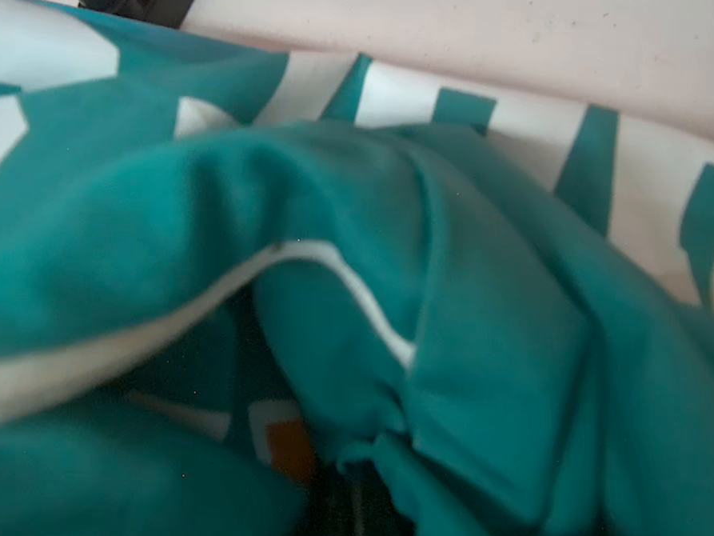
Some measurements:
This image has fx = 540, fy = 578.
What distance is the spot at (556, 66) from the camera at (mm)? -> 236
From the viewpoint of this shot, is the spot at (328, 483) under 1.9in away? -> no
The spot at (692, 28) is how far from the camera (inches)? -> 9
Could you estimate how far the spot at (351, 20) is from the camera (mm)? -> 277
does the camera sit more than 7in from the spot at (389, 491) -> no
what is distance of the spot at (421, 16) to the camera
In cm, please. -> 27
